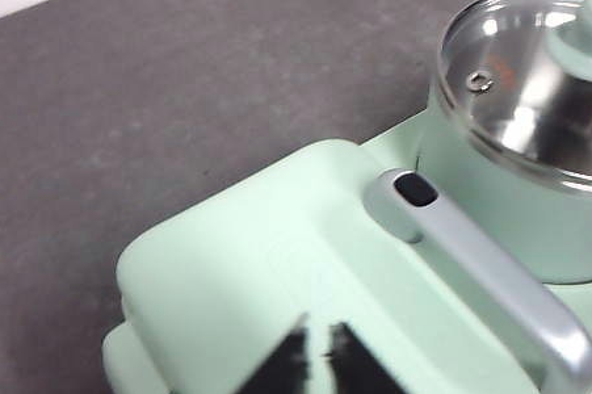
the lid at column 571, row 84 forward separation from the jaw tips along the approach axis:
212mm
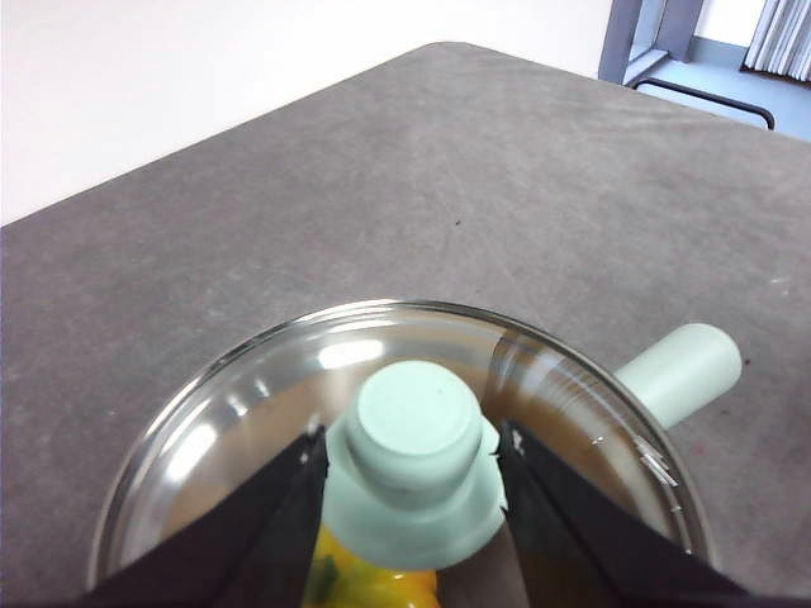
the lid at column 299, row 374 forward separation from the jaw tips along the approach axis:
75mm
